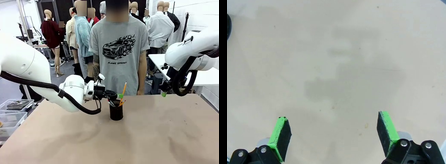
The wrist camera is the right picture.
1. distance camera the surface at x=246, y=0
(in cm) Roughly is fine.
26 centimetres from the camera.
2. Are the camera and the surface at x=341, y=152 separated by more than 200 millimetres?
yes
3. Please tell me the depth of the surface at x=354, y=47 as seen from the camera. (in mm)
Looks like 274 millimetres.
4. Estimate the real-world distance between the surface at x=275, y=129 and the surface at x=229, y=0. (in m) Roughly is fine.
My estimate is 0.33 metres.
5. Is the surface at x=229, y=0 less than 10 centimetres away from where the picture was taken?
no
